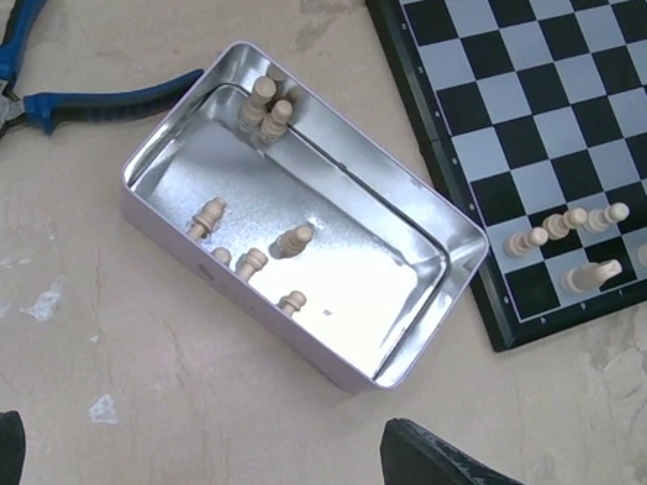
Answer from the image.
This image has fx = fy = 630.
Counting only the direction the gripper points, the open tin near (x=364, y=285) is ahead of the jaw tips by 20 cm.
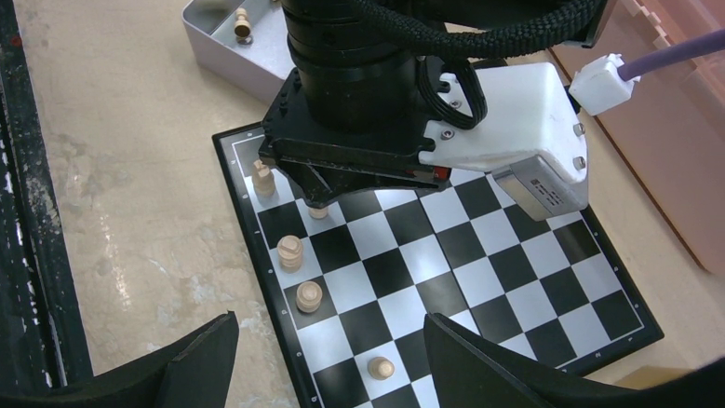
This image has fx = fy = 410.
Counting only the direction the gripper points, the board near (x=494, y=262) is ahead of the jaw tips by 13 cm.
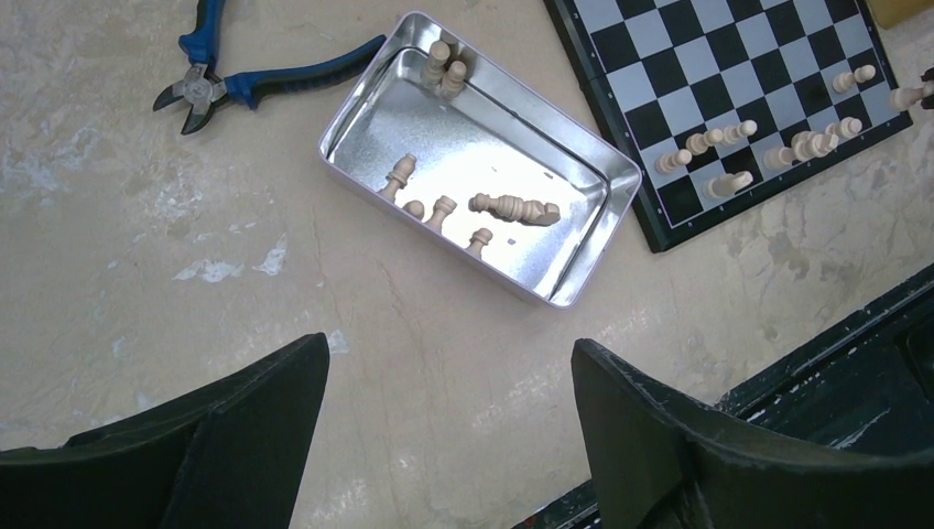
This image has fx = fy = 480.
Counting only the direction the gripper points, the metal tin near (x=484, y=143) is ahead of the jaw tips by 22 cm.
